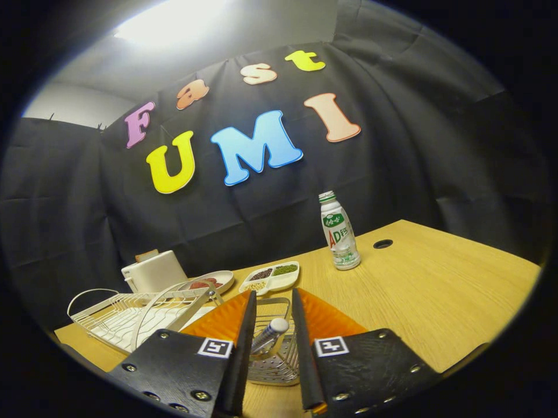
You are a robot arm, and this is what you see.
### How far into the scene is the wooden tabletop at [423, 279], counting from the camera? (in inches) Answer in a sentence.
The wooden tabletop at [423, 279] sits 8.4 in from the camera.

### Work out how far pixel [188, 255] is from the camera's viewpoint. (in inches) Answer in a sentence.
Seen from the camera, pixel [188, 255] lies at a depth of 30.3 in.

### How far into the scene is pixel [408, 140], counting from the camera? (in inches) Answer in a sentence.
Seen from the camera, pixel [408, 140] lies at a depth of 23.8 in.

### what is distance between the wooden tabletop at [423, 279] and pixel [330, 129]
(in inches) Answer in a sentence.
The distance from the wooden tabletop at [423, 279] to pixel [330, 129] is 27.2 in.

